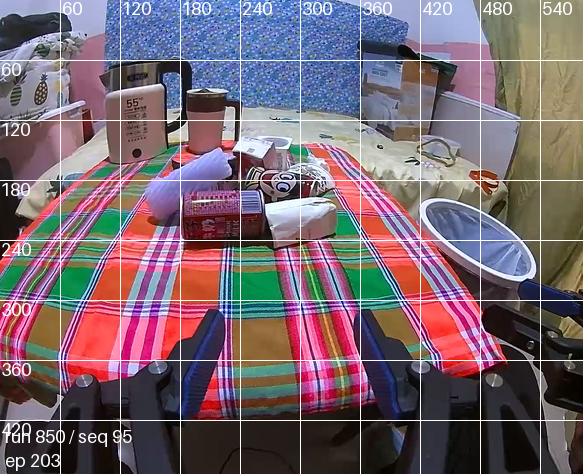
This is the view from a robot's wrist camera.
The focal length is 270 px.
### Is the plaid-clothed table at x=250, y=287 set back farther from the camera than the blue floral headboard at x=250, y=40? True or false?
False.

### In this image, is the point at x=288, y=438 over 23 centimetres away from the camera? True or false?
True.

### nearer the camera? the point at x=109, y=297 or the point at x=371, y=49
The point at x=109, y=297.

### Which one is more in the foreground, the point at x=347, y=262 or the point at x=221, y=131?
The point at x=347, y=262.

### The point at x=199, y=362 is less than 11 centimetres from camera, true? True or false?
True.

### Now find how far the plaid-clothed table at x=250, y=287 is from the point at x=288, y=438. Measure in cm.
About 49.4 centimetres.

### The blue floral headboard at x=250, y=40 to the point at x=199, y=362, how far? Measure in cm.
About 166.8 centimetres.

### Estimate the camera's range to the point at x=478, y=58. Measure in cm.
About 96.3 centimetres.

